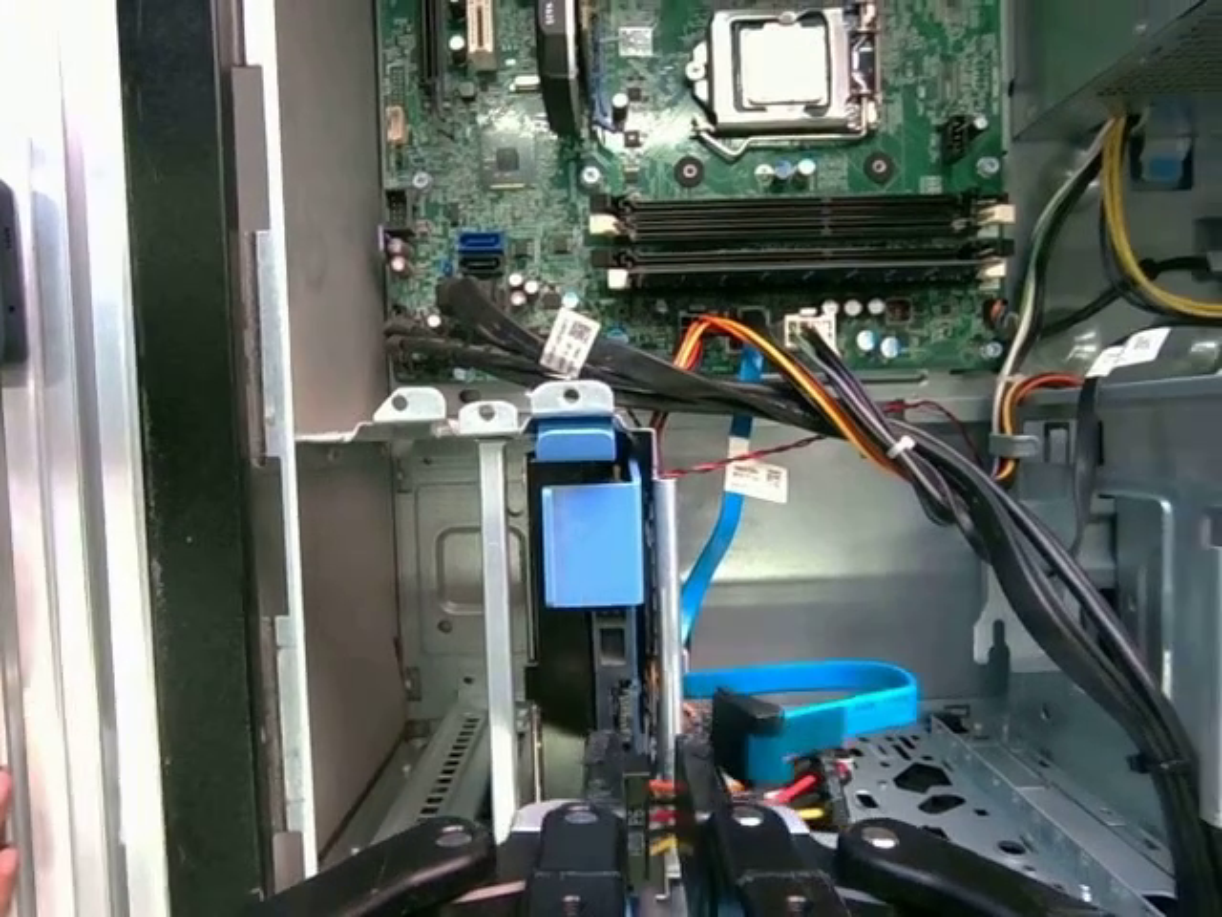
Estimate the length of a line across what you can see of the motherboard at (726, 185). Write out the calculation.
True span ≈ 24.2 cm
Endpoints: (384, 185), (1003, 185)
Span in pixels = 1003 - 384 = 619 px
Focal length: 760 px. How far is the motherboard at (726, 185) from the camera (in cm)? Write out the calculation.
Depth = focal length * true span / span in pixels = 760 * 24.2 / 619 = 29.7 cm
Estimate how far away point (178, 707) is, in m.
0.144
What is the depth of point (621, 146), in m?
0.294
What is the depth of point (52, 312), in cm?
31.4
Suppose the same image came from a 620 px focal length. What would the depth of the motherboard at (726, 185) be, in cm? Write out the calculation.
Depth = focal length * true span / span in pixels = 620 * 24.2 / 619 = 24.2 cm
